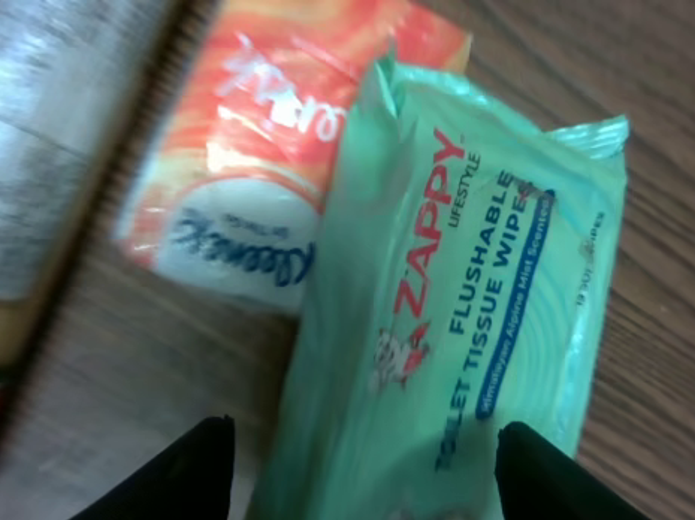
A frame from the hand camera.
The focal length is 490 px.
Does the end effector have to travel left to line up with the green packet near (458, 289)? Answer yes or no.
No
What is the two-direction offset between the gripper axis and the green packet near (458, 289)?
Right by 1.7 cm and up by 2.9 cm
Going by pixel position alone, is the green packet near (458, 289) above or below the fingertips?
Above
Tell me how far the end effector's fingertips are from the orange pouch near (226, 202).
About 5.5 cm
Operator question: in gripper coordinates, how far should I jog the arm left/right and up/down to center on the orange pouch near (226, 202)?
Left by 2.8 cm and up by 4.3 cm
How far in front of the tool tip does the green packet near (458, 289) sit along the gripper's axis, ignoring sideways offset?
About 1.0 cm
